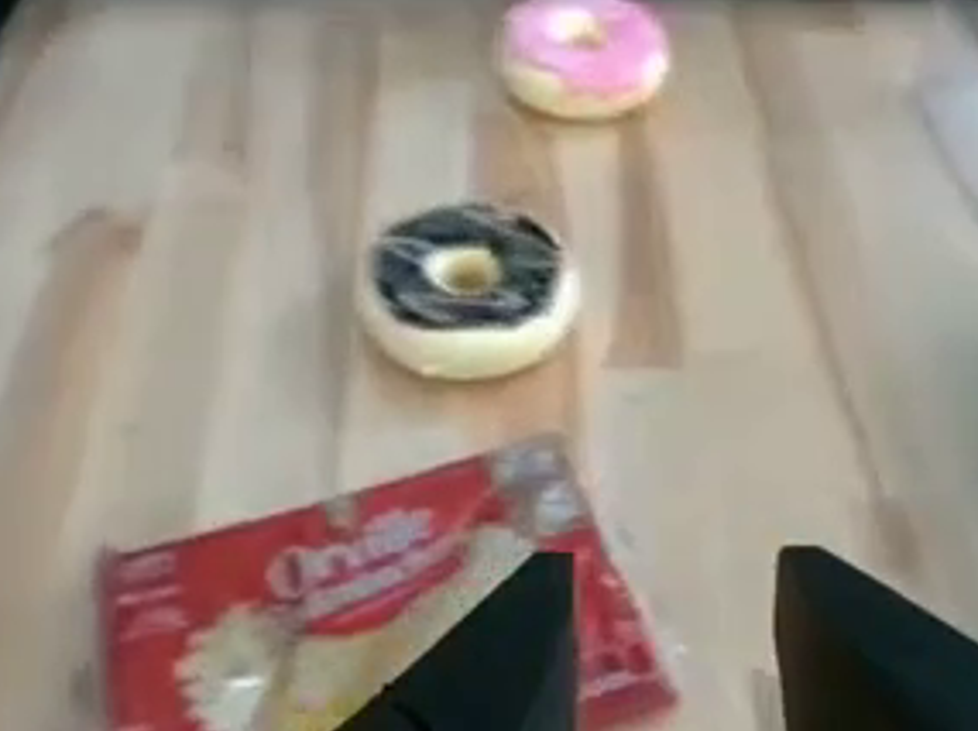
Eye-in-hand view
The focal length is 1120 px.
Before I do anything, I need to know how wide the donut at (468, 279) is. Reply in plain English.
Answer:
My estimate is 81 mm.
How far away does the donut at (468, 279) sit from the point where this was shot? Reply in plain English.
Answer:
I'd estimate 424 mm.
